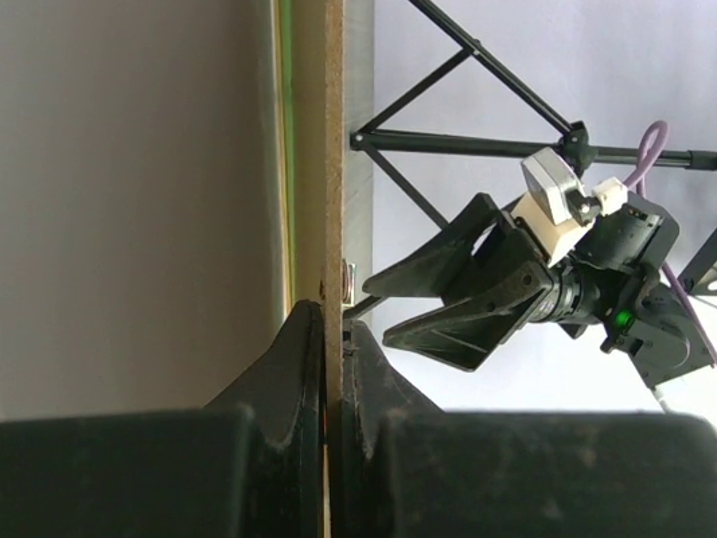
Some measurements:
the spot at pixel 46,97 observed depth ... 16.4 cm
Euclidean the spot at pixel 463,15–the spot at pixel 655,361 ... 52.5 cm
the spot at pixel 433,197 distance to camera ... 84.8 cm
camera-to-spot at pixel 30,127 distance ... 15.8 cm
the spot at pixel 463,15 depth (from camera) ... 77.7 cm
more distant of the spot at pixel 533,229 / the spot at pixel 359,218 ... the spot at pixel 359,218
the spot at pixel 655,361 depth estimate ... 47.6 cm
